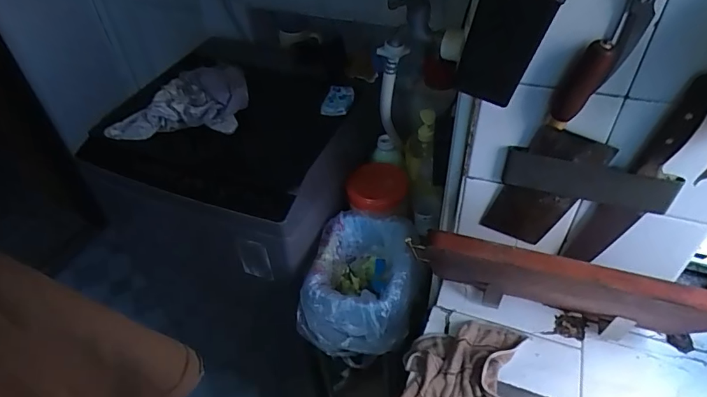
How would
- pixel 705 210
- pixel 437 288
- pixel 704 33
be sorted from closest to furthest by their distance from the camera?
pixel 704 33 → pixel 705 210 → pixel 437 288

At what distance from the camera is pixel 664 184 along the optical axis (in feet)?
1.732

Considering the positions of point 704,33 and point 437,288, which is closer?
point 704,33

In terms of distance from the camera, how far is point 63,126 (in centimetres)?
159.8

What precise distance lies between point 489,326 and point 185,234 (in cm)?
138.4

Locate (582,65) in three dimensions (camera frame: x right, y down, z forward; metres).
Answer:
(0.237, -0.137, 0.464)

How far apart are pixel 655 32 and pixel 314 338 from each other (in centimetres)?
66.8

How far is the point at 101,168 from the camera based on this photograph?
0.848m

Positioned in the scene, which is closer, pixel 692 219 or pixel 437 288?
pixel 692 219

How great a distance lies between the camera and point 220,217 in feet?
2.637

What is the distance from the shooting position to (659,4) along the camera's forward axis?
1.369 ft

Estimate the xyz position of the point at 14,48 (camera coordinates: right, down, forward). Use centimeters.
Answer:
(-109.6, -48.7, 144.8)

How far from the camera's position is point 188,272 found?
1747 millimetres

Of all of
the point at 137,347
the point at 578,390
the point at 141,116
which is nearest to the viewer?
the point at 137,347

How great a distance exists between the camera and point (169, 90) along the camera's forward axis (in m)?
0.889

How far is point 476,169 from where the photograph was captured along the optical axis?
2.018 ft

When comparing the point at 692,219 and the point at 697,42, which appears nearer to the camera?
the point at 697,42

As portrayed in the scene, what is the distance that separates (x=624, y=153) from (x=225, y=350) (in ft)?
3.681

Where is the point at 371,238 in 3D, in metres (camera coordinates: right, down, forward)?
(0.035, 0.081, 0.899)

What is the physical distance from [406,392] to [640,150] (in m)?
0.429

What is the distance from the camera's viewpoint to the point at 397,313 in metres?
0.779

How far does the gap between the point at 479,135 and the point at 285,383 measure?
983 millimetres

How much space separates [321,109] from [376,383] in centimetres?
66.1
